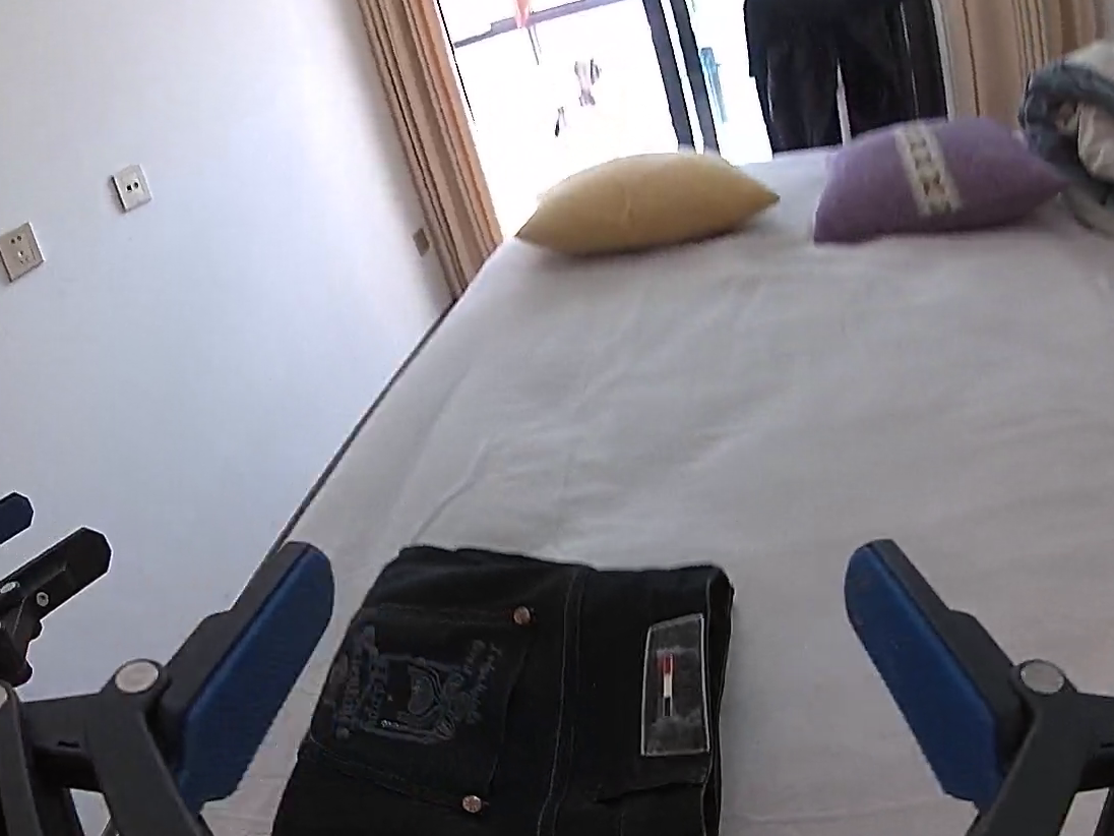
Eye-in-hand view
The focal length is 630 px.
Q: Ranking the yellow pillow near 639,201 and the purple pillow near 955,174 by distance from the camera, which comes out farther?
a: the yellow pillow b: the purple pillow
A: a: the yellow pillow
Q: How long is the yellow pillow near 639,201 from one end to the other?
a: 3.9 in b: 15.4 in c: 7.7 in d: 30.6 in
A: b: 15.4 in
